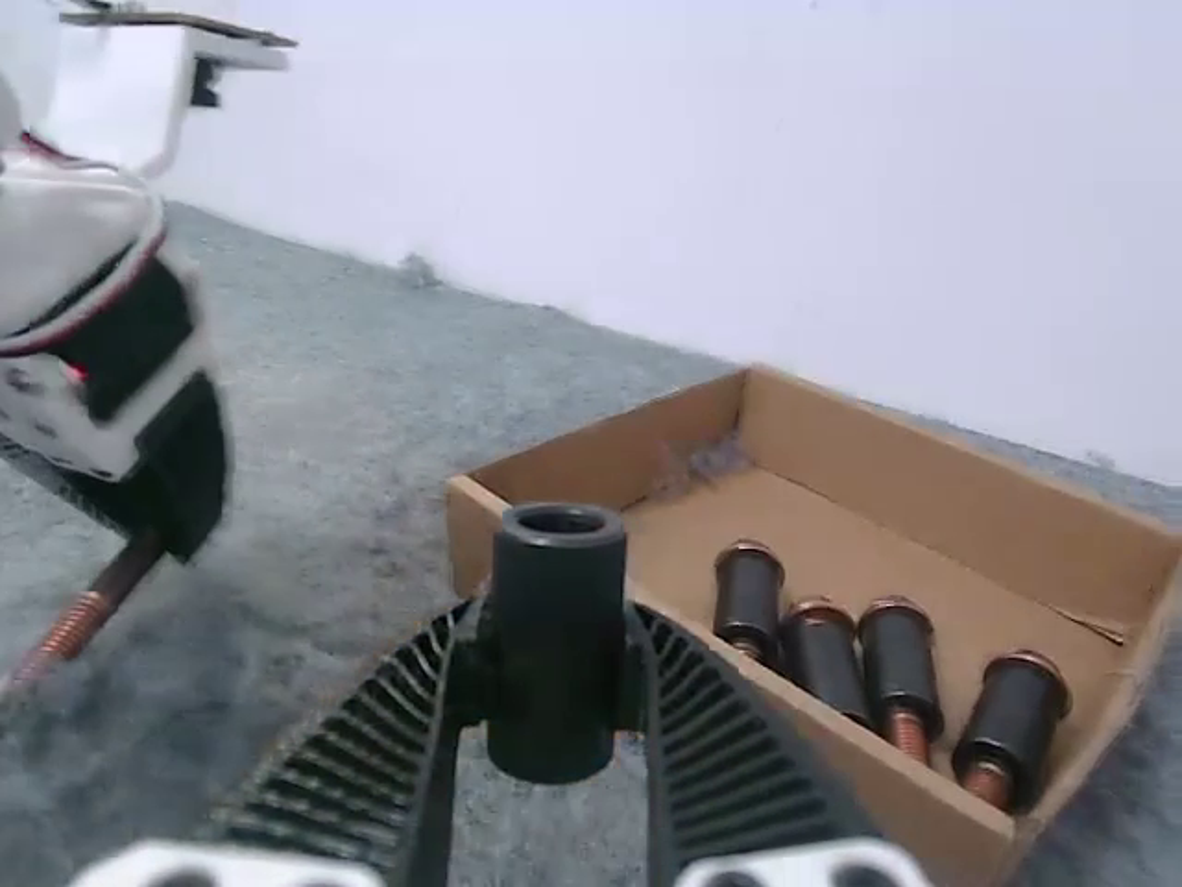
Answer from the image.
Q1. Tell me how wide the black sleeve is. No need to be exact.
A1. 21 mm

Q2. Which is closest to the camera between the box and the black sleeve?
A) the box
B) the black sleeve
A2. B

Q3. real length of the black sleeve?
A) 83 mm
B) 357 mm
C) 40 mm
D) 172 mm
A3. C

